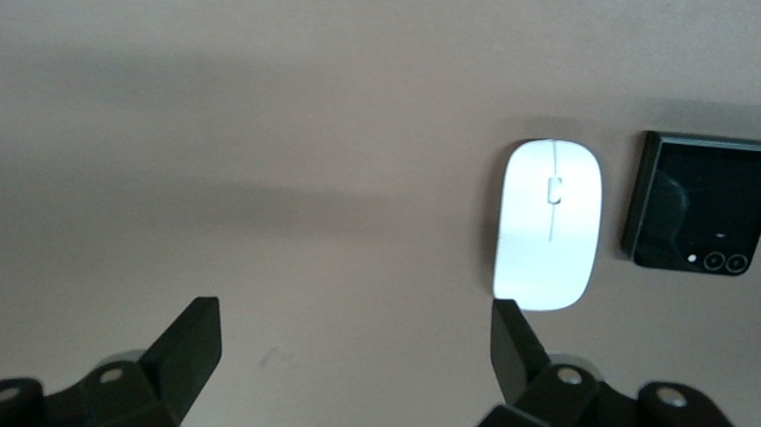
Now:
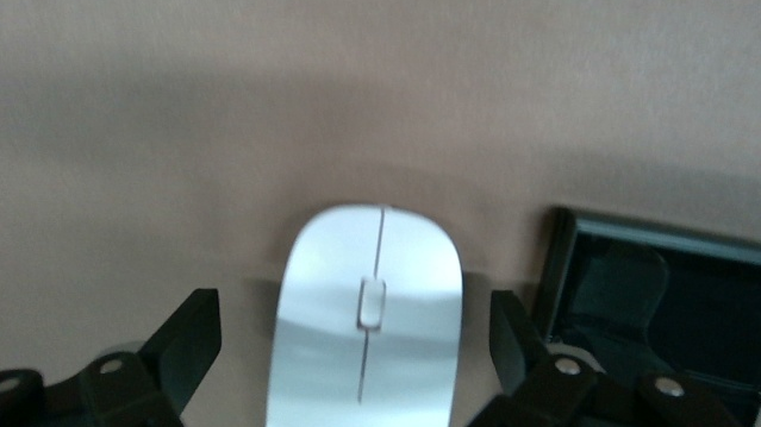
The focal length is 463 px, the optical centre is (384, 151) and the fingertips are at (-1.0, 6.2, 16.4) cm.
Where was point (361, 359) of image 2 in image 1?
[550, 219]
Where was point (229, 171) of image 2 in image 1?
[460, 131]
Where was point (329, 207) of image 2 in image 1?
[521, 144]
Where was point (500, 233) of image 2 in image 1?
[614, 148]
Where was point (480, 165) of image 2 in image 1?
[602, 112]
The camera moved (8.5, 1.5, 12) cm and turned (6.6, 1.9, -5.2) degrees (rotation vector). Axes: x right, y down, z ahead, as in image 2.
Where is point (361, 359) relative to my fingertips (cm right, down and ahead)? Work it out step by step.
Same point in image 1: (550, 219)
Lens distortion: small
Without the rotation = (550, 219) rotated by (-6.6, -1.9, 5.2) degrees = (528, 288)
Parallax in x = 528 - 361 = 167 px
Pixels from centre = 528 - 384 = 144 px
Depth = (focal length * move right - pixels from centre * move ahead) / parallax = (463 * 8.5 - 144 * 12) / 167 = (3935.5 - 1728) / 167 = 2207.5 / 167 = 13.2 cm
Right of the camera = (x - centre x) * depth / focal length = (361 - 384) * 13.2 / 463 = -0.7 cm
Down from the camera = (y - centre y) * depth / focal length = (359 - 151) * 13.2 / 463 = 5.9 cm
Offset = (right, down, depth) - fingertips = (-0.7, 5.9, 13.2) - (-1.0, 6.2, 16.4) = (0.3, -0.3, -3.2) cm
Between the fingers? maybe
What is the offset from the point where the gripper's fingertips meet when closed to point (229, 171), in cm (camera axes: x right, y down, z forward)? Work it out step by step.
Same point in image 1: (460, 131)
Lens distortion: small
Without the rotation = (460, 131) rotated by (-6.6, -1.9, 5.2) degrees = (444, 191)
Parallax in x = 444 - 229 = 215 px
Pixels from centre = 444 - 384 = 60 px
Depth = (focal length * move right - pixels from centre * move ahead) / parallax = (463 * 8.5 - 60 * 12) / 215 = (3935.5 - 720) / 215 = 3215.5 / 215 = 15.0 cm
Right of the camera = (x - centre x) * depth / focal length = (229 - 384) * 15.0 / 463 = -5.0 cm
Down from the camera = (y - centre y) * depth / focal length = (171 - 151) * 15.0 / 463 = 0.6 cm
Offset = (right, down, depth) - fingertips = (-5.0, 0.6, 15.0) - (-1.0, 6.2, 16.4) = (-4.0, -5.6, -1.4) cm
Between the fingers? no
